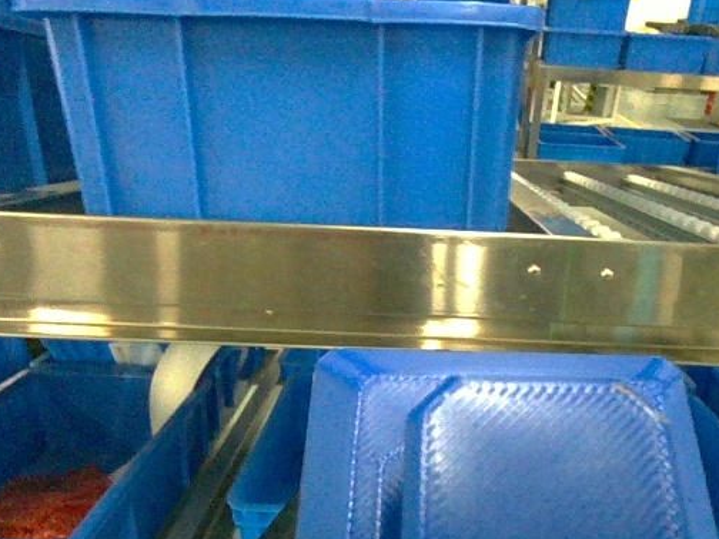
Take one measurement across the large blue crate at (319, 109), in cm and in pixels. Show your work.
Actual size ≈ 30.7 cm
Opposite edges: (65, 99), (515, 117)
Size in pixels = sqrt((515 - 65)^2 + (117 - 99)^2) = 450 px
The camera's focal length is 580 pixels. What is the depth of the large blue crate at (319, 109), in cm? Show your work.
Depth = focal length * actual size / size in pixels = 580 * 30.7 / 450 = 39.6 cm
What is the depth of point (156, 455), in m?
0.85
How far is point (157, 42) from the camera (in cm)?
37.2
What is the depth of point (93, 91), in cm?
38.5
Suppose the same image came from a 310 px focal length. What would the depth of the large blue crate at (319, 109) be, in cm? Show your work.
Depth = focal length * actual size / size in pixels = 310 * 30.7 / 450 = 21.1 cm
